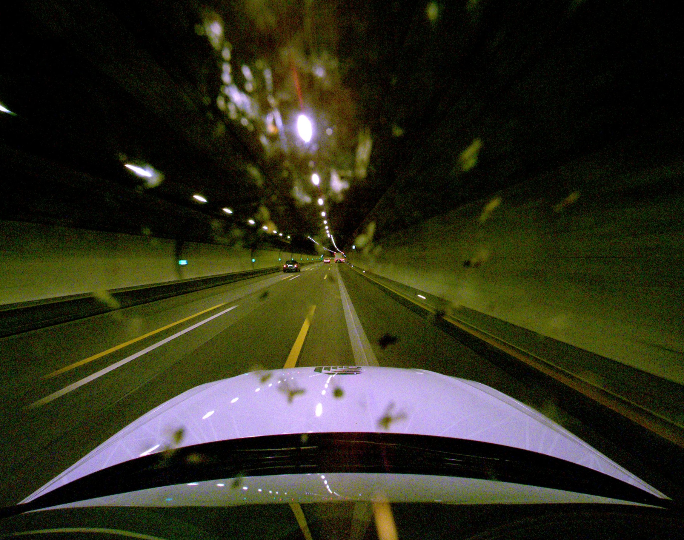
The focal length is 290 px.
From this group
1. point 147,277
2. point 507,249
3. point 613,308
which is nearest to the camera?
point 613,308

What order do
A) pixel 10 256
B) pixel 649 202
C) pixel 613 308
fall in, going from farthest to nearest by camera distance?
pixel 10 256, pixel 613 308, pixel 649 202

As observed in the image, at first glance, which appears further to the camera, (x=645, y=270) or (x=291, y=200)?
(x=291, y=200)

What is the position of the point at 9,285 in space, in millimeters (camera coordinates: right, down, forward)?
(-11973, 530, 10052)

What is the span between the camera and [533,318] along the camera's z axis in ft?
18.6

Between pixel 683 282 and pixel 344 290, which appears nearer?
pixel 683 282

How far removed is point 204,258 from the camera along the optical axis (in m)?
26.0

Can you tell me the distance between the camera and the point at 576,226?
4.93 metres

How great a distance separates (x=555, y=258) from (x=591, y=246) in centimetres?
75

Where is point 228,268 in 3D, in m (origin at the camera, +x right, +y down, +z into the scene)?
(-12.67, -0.24, 31.76)

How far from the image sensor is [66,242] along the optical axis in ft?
40.2

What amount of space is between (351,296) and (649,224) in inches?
345

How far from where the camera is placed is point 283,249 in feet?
207

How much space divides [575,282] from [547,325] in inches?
34.4

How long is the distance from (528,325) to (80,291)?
17042 mm

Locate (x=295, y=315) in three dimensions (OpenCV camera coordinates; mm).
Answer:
(-1297, 1220, 7890)

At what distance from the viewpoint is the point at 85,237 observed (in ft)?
43.2

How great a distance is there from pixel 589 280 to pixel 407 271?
1094 centimetres

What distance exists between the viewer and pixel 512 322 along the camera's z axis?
20.3 feet

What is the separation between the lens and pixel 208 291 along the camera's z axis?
14.1 m

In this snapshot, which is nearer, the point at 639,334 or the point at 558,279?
the point at 639,334

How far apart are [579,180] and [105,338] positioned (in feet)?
29.5

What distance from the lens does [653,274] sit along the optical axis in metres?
3.79
